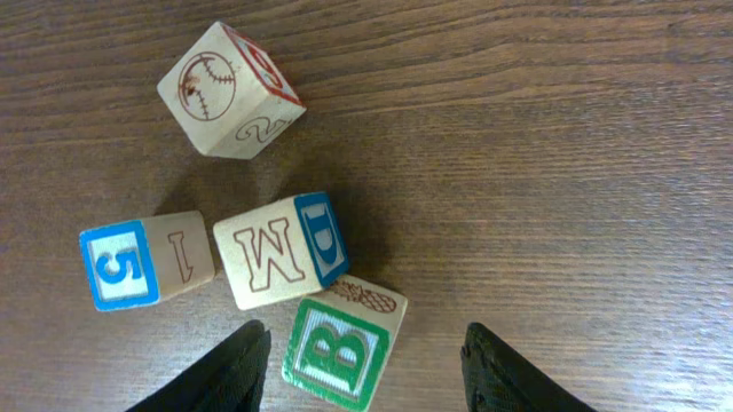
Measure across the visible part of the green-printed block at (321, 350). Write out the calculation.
Real size ≈ 2.9 cm
Edge pixels: (291, 339), (379, 373)
Size in pixels = √((379 - 291)² + (373 - 339)²) = 94 px
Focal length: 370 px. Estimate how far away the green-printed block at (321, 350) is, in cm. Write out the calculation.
Distance = focal length · real size / size in pixels = 370 · 2.9 / 94 = 11.4 cm
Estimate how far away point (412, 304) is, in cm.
13.8
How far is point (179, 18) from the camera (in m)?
0.154
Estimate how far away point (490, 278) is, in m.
0.130
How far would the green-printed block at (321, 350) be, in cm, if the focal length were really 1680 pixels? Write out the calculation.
Distance = focal length · real size / size in pixels = 1680 · 2.9 / 94 = 51.8 cm
